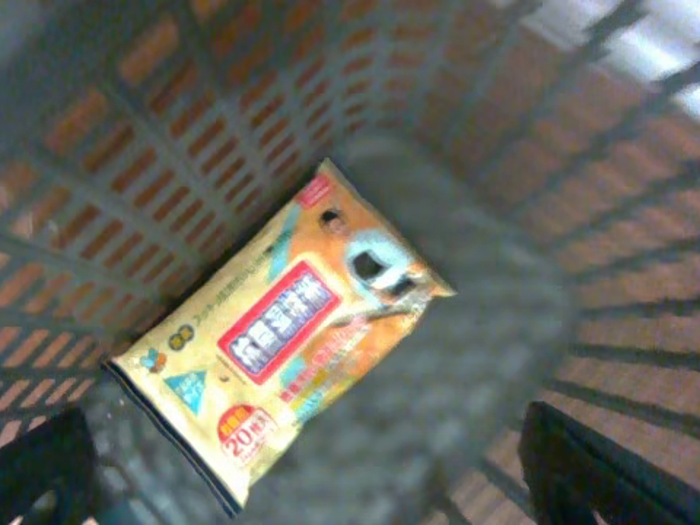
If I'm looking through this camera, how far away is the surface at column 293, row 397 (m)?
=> 0.321 meters
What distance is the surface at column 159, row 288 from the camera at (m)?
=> 0.296 meters
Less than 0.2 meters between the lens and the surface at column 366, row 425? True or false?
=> False
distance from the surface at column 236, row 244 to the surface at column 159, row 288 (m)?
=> 0.065 meters
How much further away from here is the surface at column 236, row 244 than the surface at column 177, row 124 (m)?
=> 0.137 meters
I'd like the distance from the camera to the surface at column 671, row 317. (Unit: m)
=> 0.273 meters
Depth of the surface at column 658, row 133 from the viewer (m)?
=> 0.221 meters
